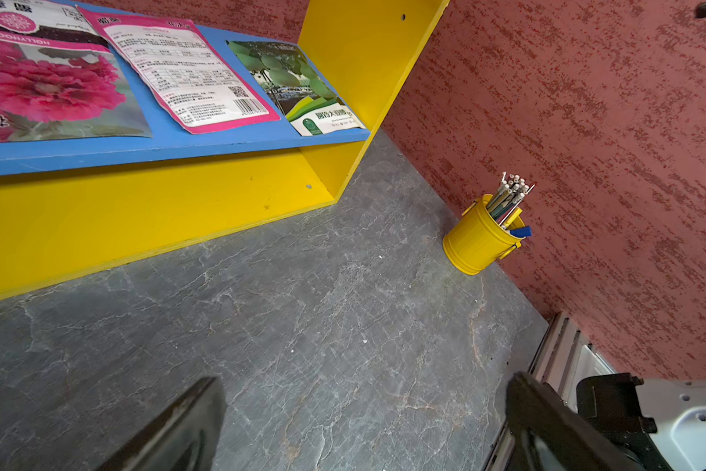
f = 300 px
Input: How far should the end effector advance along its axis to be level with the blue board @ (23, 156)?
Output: That'd be 0.116 m.
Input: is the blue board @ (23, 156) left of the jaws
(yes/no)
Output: Yes.
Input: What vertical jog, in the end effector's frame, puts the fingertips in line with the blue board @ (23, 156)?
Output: Go 0.040 m up.
